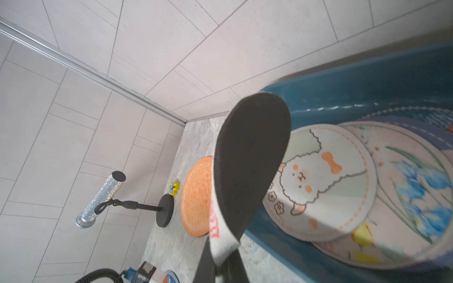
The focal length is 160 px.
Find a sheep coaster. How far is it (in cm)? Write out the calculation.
Position in the image: (319, 181)
Opposite edges: (302, 240), (347, 130)
Span in the image = sqrt((347 - 302)^2 + (240 - 130)^2) = 119 px
Actual span ≈ 17.0 cm
Depth = focal length * actual span / span in the image = 160 * 17.0 / 119 = 22.9 cm
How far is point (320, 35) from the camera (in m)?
0.223
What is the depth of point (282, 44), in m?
0.262
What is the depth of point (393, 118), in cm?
21.3
